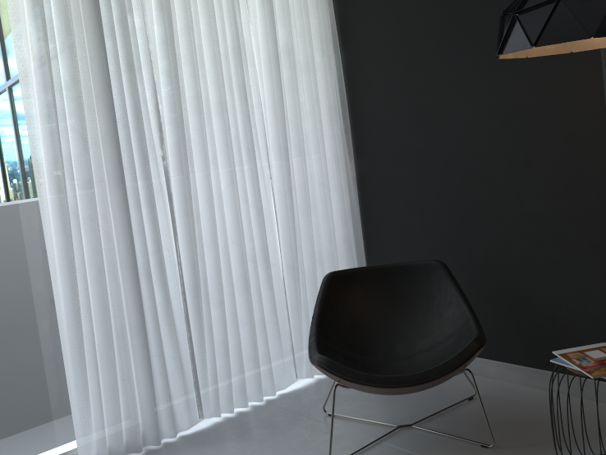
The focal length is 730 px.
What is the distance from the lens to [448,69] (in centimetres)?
362

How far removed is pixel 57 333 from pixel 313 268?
4.56 feet

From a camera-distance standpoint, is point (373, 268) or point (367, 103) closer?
point (373, 268)

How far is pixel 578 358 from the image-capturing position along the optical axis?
2.63 m

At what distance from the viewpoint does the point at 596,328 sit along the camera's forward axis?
10.7 feet

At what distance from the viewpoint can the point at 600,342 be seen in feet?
10.7

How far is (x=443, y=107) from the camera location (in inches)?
145

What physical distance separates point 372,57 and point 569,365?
2.11 meters

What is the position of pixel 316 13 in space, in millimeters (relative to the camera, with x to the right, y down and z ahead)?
(77, -1220, 4079)

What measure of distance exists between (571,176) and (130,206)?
203 centimetres

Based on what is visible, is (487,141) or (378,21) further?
(378,21)

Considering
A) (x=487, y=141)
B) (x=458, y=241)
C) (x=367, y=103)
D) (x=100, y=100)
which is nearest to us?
(x=100, y=100)

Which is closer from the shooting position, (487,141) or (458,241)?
(487,141)

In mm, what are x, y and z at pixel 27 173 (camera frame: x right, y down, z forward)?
(-1200, -238, 3229)

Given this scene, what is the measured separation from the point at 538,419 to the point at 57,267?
222cm

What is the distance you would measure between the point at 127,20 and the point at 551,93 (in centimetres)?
196

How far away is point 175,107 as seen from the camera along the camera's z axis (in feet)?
11.5

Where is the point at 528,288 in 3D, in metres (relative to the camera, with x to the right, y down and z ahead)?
(1.10, 0.30, 3.50)

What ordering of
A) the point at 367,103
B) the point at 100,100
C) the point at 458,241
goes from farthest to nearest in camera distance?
the point at 367,103 > the point at 458,241 > the point at 100,100

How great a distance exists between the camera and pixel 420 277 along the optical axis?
11.7 feet

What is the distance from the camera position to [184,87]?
354 centimetres

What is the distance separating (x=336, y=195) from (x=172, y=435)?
156 centimetres

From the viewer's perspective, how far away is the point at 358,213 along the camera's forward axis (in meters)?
4.31
